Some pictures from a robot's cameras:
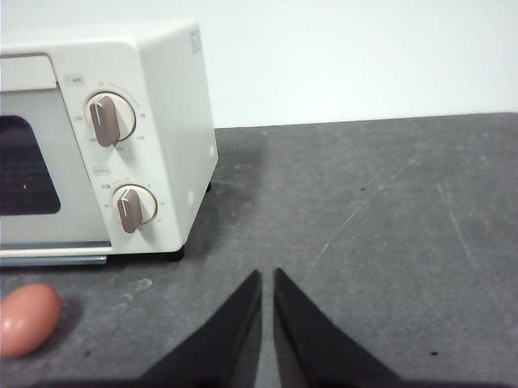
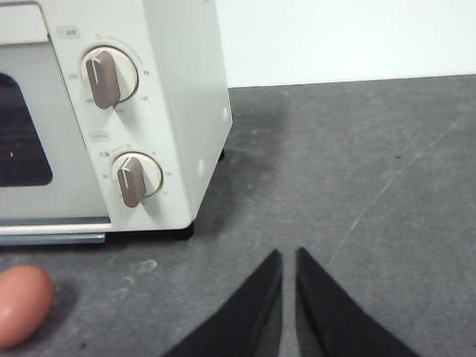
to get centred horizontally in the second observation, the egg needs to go right.
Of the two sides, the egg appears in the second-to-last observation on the left.
